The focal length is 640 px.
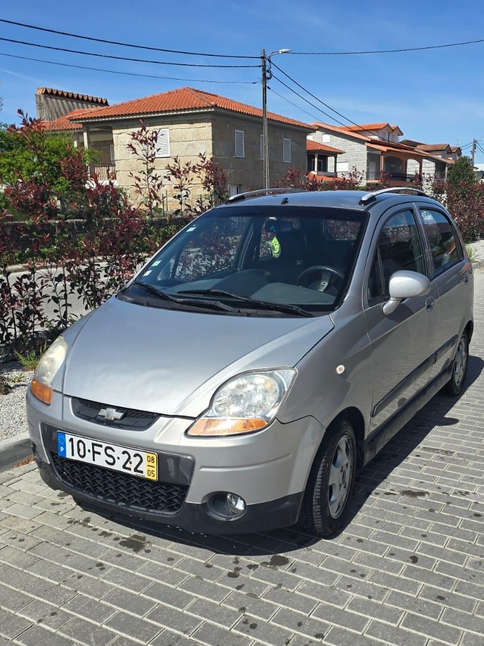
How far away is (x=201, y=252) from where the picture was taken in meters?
4.50

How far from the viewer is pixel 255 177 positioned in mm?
40092

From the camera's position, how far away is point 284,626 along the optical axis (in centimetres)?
275

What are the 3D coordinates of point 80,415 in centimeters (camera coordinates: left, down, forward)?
(79, 45, 316)

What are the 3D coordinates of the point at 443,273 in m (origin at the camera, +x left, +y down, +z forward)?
(-1.65, -0.41, 5.18)

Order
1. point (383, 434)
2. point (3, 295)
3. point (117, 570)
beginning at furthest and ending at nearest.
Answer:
1. point (3, 295)
2. point (383, 434)
3. point (117, 570)

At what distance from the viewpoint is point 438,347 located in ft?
16.4

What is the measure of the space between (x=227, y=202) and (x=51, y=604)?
10.0 feet

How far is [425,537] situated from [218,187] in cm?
747

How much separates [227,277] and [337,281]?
2.42ft

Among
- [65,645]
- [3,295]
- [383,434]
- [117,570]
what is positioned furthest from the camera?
[3,295]

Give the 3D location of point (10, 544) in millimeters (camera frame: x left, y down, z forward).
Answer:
(1252, 1202, 3461)

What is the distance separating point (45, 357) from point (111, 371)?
612mm

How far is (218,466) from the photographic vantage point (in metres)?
2.85

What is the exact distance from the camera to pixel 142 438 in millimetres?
2930

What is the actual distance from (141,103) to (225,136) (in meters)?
6.38

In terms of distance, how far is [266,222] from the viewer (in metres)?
4.39

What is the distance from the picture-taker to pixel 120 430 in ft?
9.80

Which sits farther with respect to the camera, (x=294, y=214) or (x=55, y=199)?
(x=55, y=199)

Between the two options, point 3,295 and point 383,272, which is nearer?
point 383,272

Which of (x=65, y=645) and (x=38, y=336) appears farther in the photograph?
(x=38, y=336)

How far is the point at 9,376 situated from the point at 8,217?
1.49 m

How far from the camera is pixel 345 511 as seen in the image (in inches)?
146
